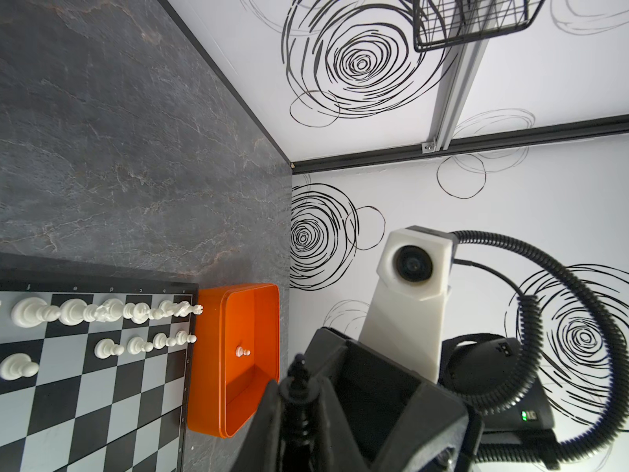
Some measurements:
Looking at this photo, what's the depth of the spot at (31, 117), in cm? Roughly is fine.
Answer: 20 centimeters
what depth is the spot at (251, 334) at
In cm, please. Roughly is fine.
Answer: 51 centimeters
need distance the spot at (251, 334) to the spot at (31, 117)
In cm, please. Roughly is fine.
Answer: 43 centimeters
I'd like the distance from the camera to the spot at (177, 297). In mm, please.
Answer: 318 millimeters
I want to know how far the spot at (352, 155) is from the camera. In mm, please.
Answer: 800 millimeters
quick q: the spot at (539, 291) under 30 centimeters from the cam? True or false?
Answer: False
